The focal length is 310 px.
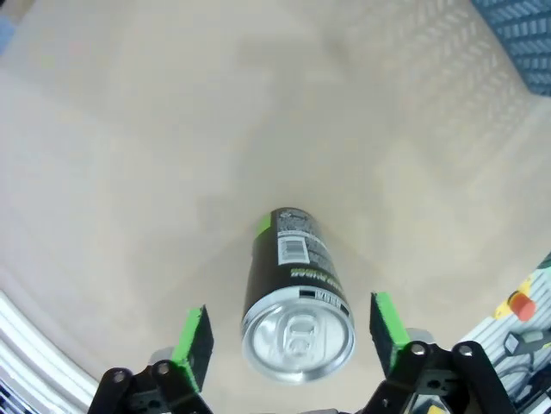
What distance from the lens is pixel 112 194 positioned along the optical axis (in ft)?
0.813

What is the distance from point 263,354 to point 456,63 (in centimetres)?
26.8

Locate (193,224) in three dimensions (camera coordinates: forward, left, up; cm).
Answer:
(26.0, 7.6, -0.2)

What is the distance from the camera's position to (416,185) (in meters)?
0.252

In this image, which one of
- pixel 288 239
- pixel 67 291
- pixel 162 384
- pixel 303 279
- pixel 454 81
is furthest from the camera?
pixel 67 291

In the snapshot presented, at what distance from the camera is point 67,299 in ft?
0.936

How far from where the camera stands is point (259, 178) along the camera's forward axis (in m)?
0.248

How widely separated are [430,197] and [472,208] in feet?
0.166

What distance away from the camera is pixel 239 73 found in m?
0.219

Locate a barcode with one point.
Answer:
[294, 250]

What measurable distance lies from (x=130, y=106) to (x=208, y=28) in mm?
89

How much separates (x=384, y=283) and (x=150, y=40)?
299 mm

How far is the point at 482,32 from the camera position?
0.666 feet

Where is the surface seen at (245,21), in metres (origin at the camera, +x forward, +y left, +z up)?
(0.204, 0.028, 0.155)

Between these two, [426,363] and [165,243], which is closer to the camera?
[426,363]

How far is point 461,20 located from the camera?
0.200 meters

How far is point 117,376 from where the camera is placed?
0.089m

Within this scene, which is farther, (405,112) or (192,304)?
(192,304)
